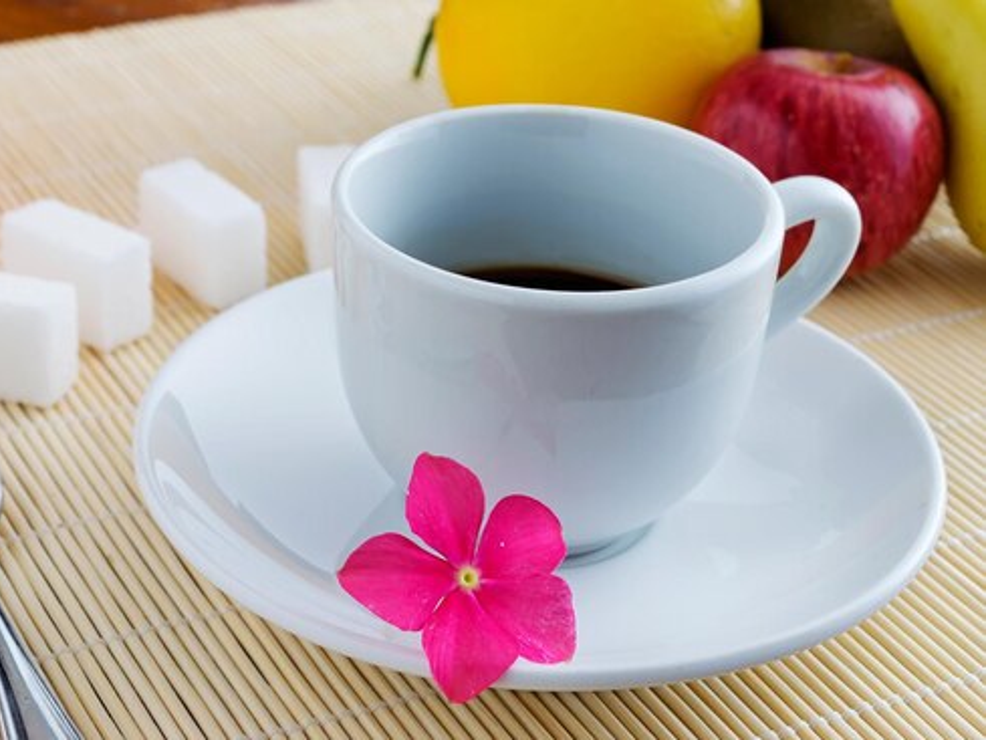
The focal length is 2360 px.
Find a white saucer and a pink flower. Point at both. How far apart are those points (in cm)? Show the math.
White saucer: pixel (638, 605), depth: about 35.6 cm
Pink flower: pixel (468, 579), depth: about 35.2 cm
Offset in the image plane: about 2.6 cm
Depth offset = 35.6 - 35.2 = 0.4 cm
Distance = sqrt(offset in the image plane^2 + depth offset^2) = sqrt(2.6^2 + 0.4^2) = 2.6 cm
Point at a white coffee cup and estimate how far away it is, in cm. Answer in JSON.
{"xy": [567, 351], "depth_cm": 34.2}
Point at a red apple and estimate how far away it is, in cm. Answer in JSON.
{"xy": [835, 138], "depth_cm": 46.1}
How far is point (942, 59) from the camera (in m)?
0.47
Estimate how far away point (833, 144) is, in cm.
46.1
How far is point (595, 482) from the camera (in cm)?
35.6
